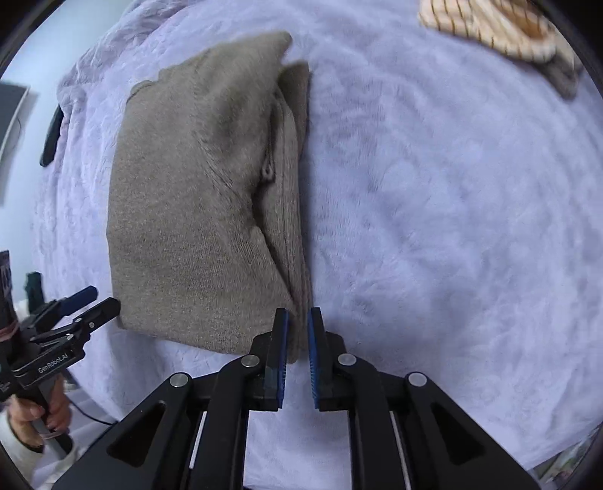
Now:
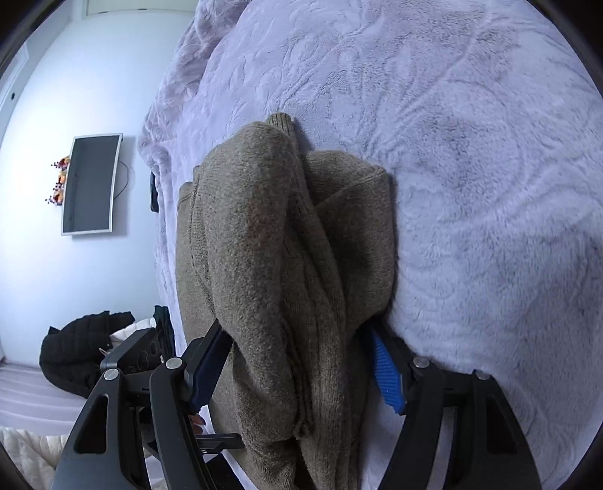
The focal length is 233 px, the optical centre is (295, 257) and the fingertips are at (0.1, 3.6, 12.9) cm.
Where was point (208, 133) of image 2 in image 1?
[162, 63]
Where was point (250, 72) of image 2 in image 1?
[226, 27]
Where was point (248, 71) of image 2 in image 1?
[224, 26]
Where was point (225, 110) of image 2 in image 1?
[193, 46]
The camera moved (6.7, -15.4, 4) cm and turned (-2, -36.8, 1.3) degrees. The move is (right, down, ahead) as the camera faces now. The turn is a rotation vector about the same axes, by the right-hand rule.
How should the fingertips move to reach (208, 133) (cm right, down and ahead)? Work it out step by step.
In image 1: (162, 63)
Lens distortion: too large to triangulate
Depth ≈ 25.8 cm
Right of the camera ≈ -11.4 cm
Down from the camera ≈ -16.3 cm
Offset = (right, down, depth) - fingertips = (-11.4, -16.3, 25.8) - (0.1, 3.6, 12.9) = (-11.5, -19.9, 12.9) cm
Between the fingers? no
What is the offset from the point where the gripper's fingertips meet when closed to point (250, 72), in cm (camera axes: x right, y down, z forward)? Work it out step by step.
In image 1: (226, 27)
Lens distortion: too large to triangulate
Depth ≈ 16.5 cm
Right of the camera ≈ -4.3 cm
Down from the camera ≈ -17.6 cm
Offset = (right, down, depth) - fingertips = (-4.3, -17.6, 16.5) - (0.1, 3.6, 12.9) = (-4.4, -21.2, 3.6) cm
Between the fingers? no
